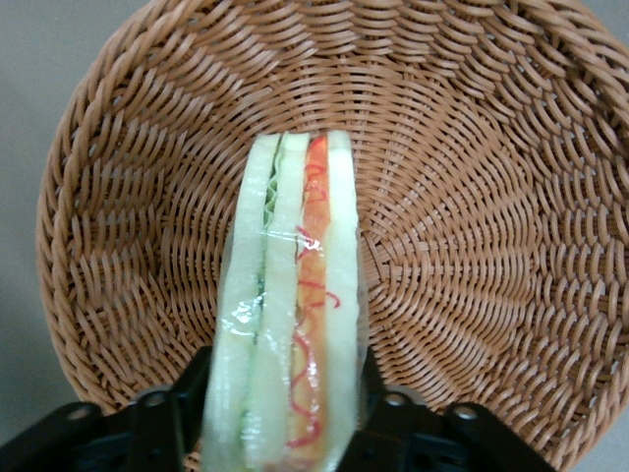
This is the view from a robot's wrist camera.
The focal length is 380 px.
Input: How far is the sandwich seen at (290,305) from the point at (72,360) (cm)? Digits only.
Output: 12.2
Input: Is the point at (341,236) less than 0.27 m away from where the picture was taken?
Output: yes
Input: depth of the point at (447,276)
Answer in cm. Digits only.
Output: 21.2
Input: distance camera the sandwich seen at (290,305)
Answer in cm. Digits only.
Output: 13.5
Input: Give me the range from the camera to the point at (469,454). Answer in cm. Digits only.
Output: 9.5
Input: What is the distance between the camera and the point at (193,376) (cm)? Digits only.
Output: 13.0
